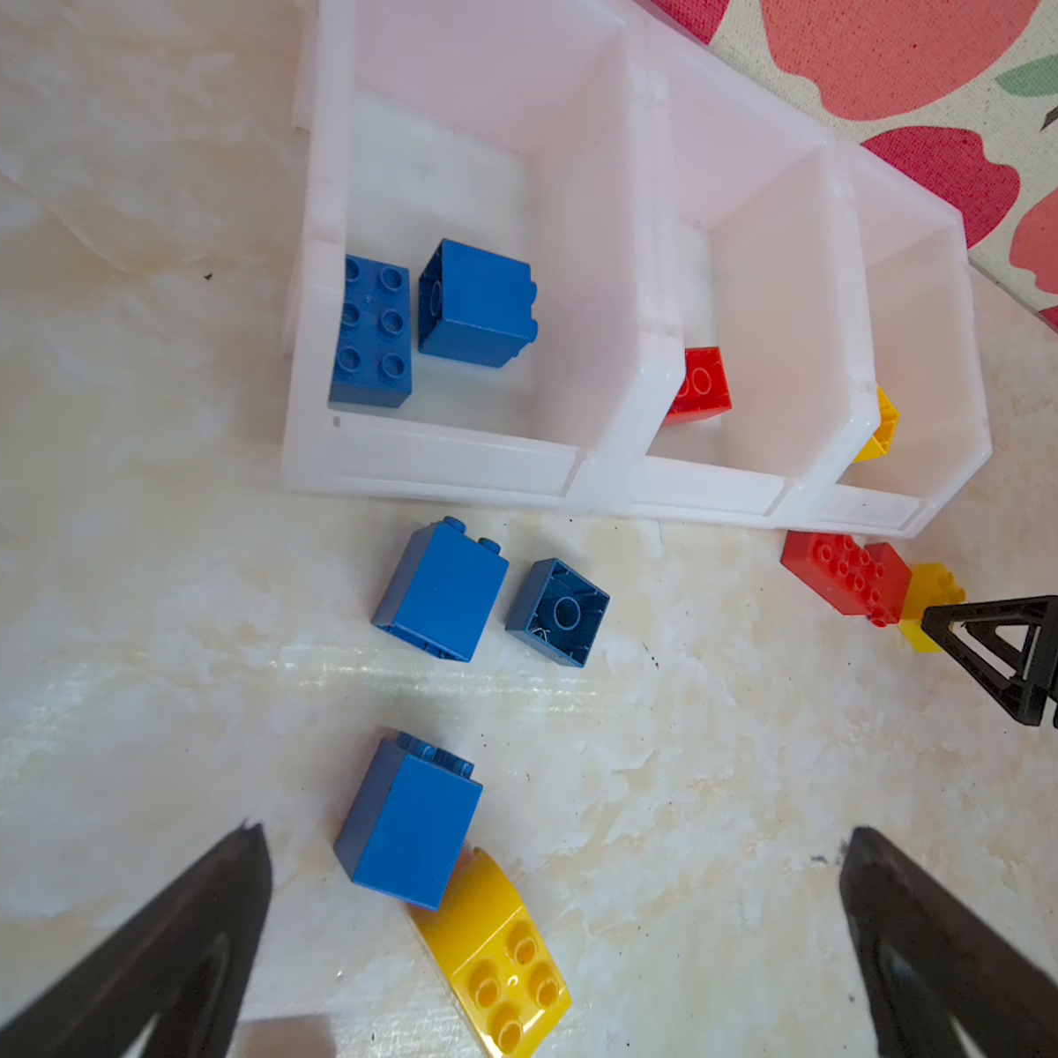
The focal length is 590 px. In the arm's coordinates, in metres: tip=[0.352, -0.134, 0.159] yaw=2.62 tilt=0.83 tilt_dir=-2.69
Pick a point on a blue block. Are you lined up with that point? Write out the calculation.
Blue block: at (407, 825)
Spot straight below the gripper: (353, 736)
Error right in the picture ~ 0.012 m
Error up in the picture ~ -0.023 m
Picture right, in the arm's axes = (cos(yaw), sin(yaw)) = (cos(2.62), sin(2.62)) = (-0.867, 0.498)
Picture up, in the arm's axes = (-sin(yaw), cos(yaw)) = (-0.498, -0.867)
Move = error right * picture right + error up * picture up = 0.012 * (-0.867, 0.498) + (-0.023) * (-0.498, -0.867) = (0.001, 0.026) m
Target = tip + move = (0.352, -0.134) + (0.001, 0.026) = (0.353, -0.108) m
Distance to move = sqrt(0.001**2 + 0.026**2) = 0.026 m
Lined up (within 0.02 m)? 0.026 >= 0.02, so no
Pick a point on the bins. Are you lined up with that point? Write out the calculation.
Bins: at (651, 184)
Spot straight below the gripper: (353, 736)
Error right in the picture ~ 0.080 m
Error up in the picture ~ 0.189 m
Picture right, in the arm's axes = (cos(yaw), sin(yaw)) = (cos(2.62), sin(2.62)) = (-0.867, 0.498)
Picture up, in the arm's axes = (-sin(yaw), cos(yaw)) = (-0.498, -0.867)
Move = error right * picture right + error up * picture up = 0.080 * (-0.867, 0.498) + 0.189 * (-0.498, -0.867) = (-0.163, -0.124) m
Target = tip + move = (0.352, -0.134) + (-0.163, -0.124) = (0.189, -0.258) m
Distance to move = sqrt((-0.163)**2 + (-0.124)**2) = 0.205 m
Lined up (within 0.02 m)? 0.205 >= 0.02, so no
